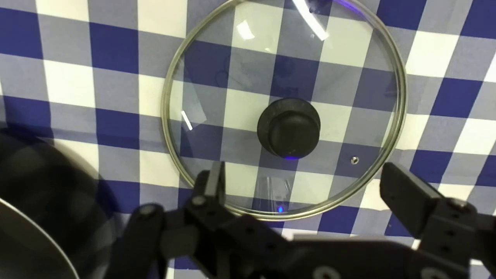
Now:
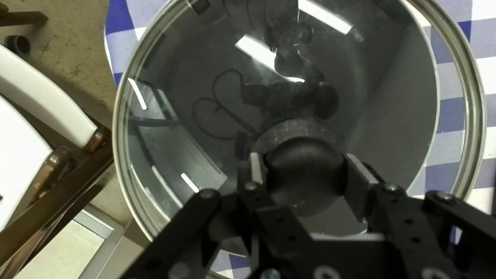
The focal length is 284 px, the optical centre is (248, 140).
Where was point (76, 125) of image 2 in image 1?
out of view
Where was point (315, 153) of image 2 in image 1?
moved
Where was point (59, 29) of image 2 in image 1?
out of view
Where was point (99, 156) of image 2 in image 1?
out of view
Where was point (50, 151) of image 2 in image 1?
out of view
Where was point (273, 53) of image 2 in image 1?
out of view
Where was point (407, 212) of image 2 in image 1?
on the gripper
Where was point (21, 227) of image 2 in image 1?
out of view
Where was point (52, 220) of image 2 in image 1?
out of view
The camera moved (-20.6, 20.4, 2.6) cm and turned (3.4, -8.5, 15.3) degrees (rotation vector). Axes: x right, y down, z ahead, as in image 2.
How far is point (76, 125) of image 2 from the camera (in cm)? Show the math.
Match in image 1: out of view, so can't triangulate
Depth by eye ≈ 65.9 cm
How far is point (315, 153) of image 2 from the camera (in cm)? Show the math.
Match in image 1: it moved, so can't triangulate
Depth by eye ≈ 15.0 cm
